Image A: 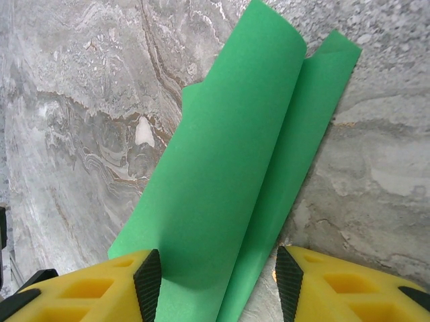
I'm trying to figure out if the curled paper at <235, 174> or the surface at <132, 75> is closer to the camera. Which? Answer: curled paper at <235, 174>
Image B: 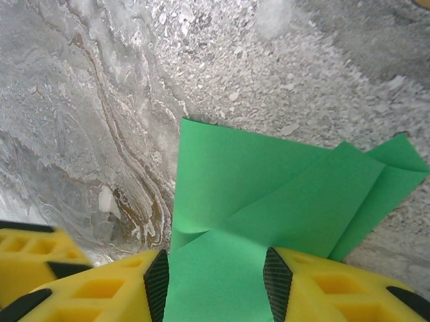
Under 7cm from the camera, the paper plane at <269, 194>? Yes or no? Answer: No.
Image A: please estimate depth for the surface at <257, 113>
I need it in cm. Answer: 8.0
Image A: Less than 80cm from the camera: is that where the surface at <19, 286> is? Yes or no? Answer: Yes.
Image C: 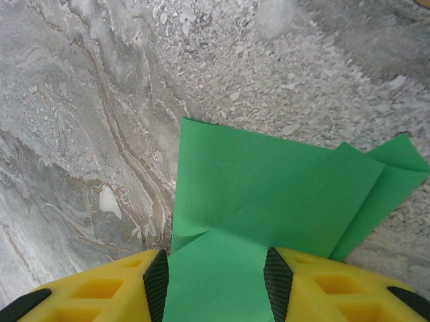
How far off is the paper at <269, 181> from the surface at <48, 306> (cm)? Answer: 6.8
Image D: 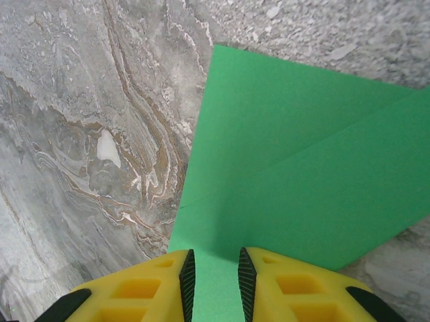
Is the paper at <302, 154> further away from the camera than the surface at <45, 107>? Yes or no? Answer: No.
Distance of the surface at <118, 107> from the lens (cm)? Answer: 12.5
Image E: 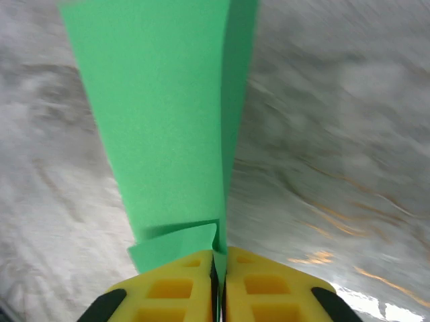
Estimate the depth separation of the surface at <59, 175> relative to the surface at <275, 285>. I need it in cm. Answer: 21.3
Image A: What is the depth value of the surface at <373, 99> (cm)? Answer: 7.3
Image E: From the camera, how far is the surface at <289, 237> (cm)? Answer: 14.2
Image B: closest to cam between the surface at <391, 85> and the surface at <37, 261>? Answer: surface at <391, 85>
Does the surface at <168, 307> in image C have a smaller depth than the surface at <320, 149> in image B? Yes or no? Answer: No.
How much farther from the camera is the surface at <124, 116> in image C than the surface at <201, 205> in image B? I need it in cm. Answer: 2.3
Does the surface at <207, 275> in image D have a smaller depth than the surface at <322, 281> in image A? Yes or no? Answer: No.
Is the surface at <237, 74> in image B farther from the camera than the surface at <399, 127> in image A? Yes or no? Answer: Yes.
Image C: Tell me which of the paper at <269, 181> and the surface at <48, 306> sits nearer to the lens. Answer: surface at <48, 306>
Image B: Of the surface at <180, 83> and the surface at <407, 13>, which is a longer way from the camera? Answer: surface at <180, 83>
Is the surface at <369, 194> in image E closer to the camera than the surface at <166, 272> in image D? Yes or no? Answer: No.
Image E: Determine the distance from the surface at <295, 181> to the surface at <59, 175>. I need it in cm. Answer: 25.6
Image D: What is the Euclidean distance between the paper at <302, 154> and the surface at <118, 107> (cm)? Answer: 8.9
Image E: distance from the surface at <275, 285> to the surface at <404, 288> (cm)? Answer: 8.2
